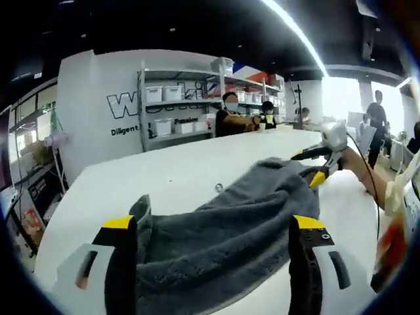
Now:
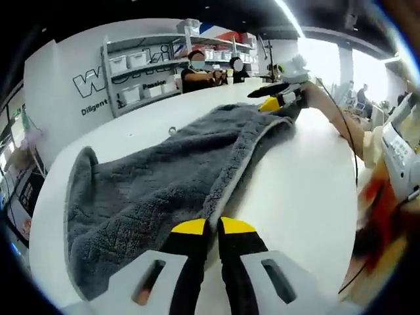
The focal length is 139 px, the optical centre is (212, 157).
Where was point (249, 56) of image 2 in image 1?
[277, 99]
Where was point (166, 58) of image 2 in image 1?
[199, 95]
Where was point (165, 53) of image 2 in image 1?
[199, 90]
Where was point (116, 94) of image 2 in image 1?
[148, 123]
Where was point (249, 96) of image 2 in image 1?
[292, 158]
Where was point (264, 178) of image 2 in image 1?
hidden
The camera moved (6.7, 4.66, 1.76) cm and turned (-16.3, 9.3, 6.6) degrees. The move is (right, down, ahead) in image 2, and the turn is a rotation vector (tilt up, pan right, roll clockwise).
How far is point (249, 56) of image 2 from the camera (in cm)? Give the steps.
Match in image 1: (277, 99)
Lens distortion: too large to triangulate
Depth by eye ≈ 352.0 cm
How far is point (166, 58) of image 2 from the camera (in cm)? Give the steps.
Match in image 1: (199, 95)
Lens distortion: too large to triangulate
Depth by eye ≈ 232.1 cm
